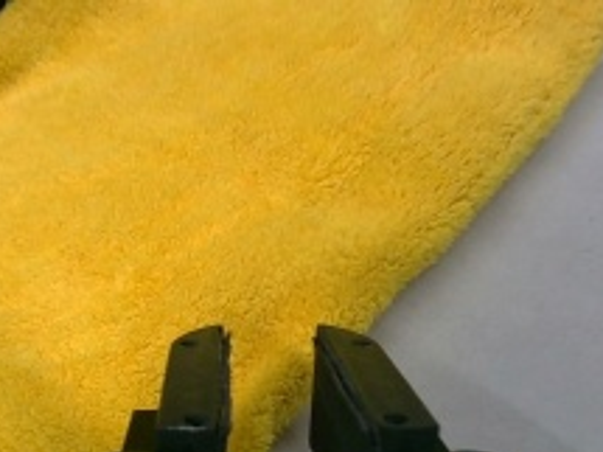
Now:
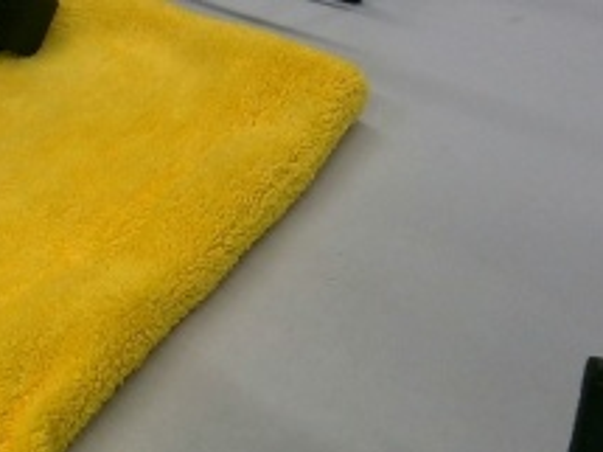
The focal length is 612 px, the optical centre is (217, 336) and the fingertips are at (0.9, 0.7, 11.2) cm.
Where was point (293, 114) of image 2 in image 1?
[539, 39]
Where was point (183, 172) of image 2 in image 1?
[406, 101]
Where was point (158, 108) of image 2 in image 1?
[358, 17]
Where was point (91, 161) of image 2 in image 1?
[280, 77]
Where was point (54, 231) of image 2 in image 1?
[243, 162]
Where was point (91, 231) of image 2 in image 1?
[292, 166]
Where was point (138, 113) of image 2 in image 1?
[334, 22]
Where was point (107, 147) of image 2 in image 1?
[300, 61]
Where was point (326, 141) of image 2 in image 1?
[581, 77]
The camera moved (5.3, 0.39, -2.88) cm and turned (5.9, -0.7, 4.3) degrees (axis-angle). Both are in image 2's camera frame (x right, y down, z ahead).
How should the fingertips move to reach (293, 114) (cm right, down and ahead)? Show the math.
Same point in image 1: (539, 39)
Lens distortion: small
Corrected for the turn = (539, 39) rotated by (-5.9, 0.7, -4.3) degrees = (514, 90)
Disparity in x = 514 - 293 = 221 px
Pixels from centre = 514 - 217 = 297 px
Depth = (focal length × move right - pixels from centre × move ahead) / disparity = (612 × 5.3 - 297 × (-2.88)) / 221 = (3243.6 - (-855.36)) / 221 = 4098.96 / 221 = 18.5 cm
Right of the camera = (x - centre x) × depth / focal length = (293 - 217) × 18.5 / 612 = 2.3 cm
Down from the camera = (y - centre y) × depth / focal length = (114 - 336) × 18.5 / 612 = -6.7 cm
Offset = (right, down, depth) - fingertips = (2.3, -6.7, 18.5) - (0.9, 0.7, 11.2) = (1.4, -7.4, 7.3) cm
Between the fingers? no
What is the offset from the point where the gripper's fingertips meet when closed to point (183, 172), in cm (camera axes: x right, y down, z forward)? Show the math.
Same point in image 1: (406, 101)
Lens distortion: small
Corrected for the turn = (406, 101) rotated by (-5.9, 0.7, -4.3) degrees = (392, 157)
Disparity in x = 392 - 183 = 209 px
Pixels from centre = 392 - 217 = 175 px
Depth = (focal length × move right - pixels from centre × move ahead) / disparity = (612 × 5.3 - 175 × (-2.88)) / 209 = (3243.6 - (-504)) / 209 = 3747.6 / 209 = 17.9 cm
Right of the camera = (x - centre x) × depth / focal length = (183 - 217) × 17.9 / 612 = -1.0 cm
Down from the camera = (y - centre y) × depth / focal length = (172 - 336) × 17.9 / 612 = -4.8 cm
Offset = (right, down, depth) - fingertips = (-1.0, -4.8, 17.9) - (0.9, 0.7, 11.2) = (-1.9, -5.5, 6.7) cm
Between the fingers? no
